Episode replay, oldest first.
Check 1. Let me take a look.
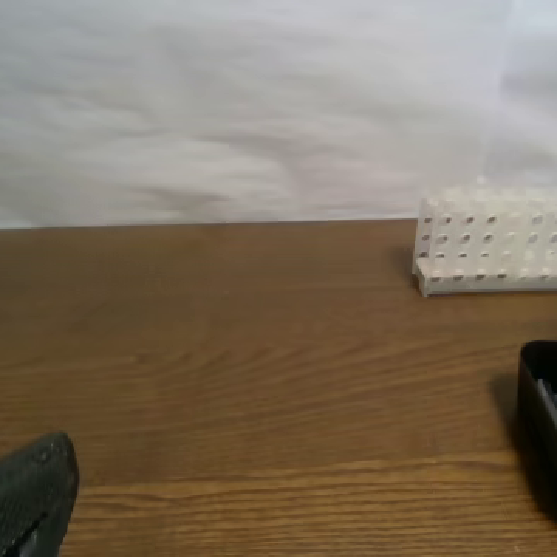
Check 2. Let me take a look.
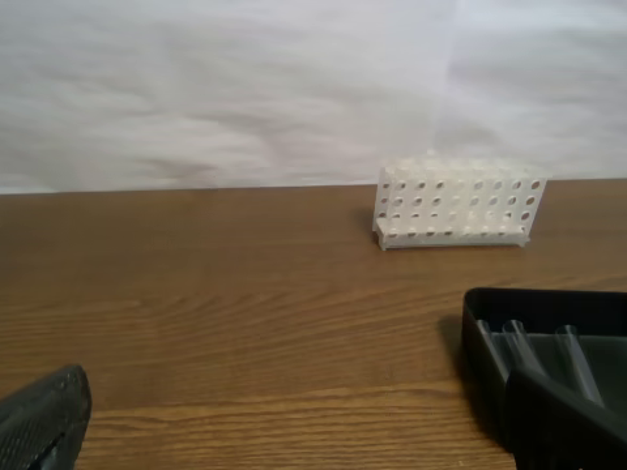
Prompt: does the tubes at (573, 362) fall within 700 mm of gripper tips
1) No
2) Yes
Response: 2) Yes

